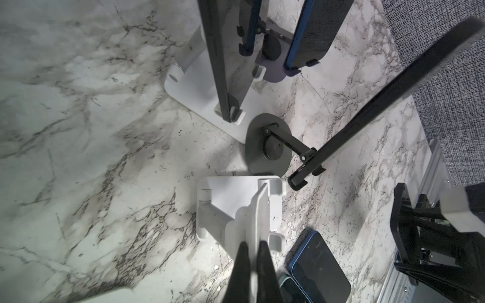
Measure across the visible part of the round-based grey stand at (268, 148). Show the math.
True size ≈ 7.6 cm
Edge pixels: (266, 174), (271, 114)
Apparent size = √((271 - 266)² + (174 - 114)²) = 60 px
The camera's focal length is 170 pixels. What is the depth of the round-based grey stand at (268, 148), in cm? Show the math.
Depth = focal length · true size / apparent size = 170 · 7.6 / 60 = 21.5 cm
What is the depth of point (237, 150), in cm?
21.2
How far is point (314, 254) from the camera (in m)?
0.253
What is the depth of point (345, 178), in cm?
31.1
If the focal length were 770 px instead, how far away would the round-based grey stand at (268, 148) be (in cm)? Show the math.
Depth = focal length · true size / apparent size = 770 · 7.6 / 60 = 97.5 cm
